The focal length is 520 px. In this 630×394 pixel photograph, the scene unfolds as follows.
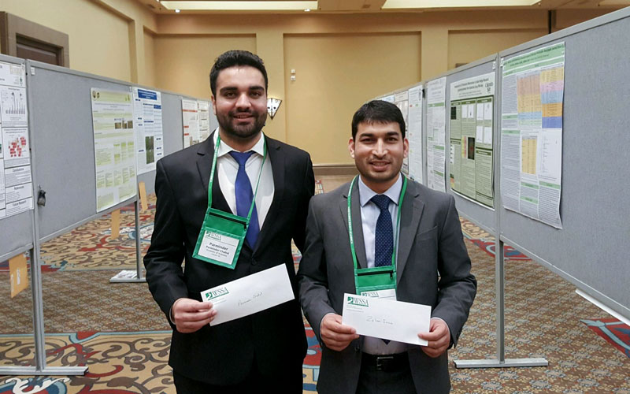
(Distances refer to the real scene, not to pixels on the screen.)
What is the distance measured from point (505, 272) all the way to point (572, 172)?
317cm

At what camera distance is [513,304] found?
408cm

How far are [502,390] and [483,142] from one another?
1.36 m

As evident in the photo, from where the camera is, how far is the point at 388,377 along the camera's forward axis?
152cm

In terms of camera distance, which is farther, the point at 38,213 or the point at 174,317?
the point at 38,213

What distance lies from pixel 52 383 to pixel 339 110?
11510 mm

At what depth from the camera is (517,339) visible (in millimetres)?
3396

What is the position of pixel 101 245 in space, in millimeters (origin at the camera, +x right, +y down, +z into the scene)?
(-2607, 590, 6301)

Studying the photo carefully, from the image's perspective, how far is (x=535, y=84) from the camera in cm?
233

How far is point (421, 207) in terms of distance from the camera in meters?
1.53

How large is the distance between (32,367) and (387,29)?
12.1 metres

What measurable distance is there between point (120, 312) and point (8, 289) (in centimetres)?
136

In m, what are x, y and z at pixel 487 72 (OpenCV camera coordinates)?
(0.98, -0.71, 2.93)

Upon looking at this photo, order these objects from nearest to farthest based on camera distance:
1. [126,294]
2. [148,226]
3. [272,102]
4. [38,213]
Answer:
[38,213]
[126,294]
[148,226]
[272,102]

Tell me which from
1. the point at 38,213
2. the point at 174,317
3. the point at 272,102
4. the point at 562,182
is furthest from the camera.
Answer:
the point at 272,102

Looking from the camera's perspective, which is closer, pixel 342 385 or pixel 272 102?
pixel 342 385

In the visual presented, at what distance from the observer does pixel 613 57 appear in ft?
5.63

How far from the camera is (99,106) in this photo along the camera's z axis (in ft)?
11.8

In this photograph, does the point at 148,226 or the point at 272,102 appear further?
the point at 272,102

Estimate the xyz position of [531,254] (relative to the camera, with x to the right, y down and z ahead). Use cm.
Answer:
(103, 28, 246)

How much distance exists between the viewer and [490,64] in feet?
9.50

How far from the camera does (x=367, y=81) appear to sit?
13609mm

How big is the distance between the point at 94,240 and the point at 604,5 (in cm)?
1274
